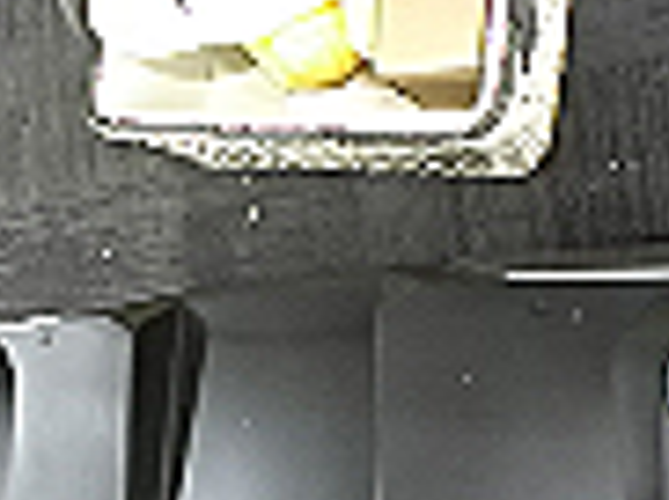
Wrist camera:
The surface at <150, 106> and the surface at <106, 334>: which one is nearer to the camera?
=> the surface at <106, 334>
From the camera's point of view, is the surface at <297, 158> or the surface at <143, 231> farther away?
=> the surface at <143, 231>
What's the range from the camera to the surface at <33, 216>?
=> roughly 35 inches
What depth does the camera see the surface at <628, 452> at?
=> roughly 12 inches
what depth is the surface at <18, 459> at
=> roughly 19 inches
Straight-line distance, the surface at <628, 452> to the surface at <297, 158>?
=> roughly 17 inches
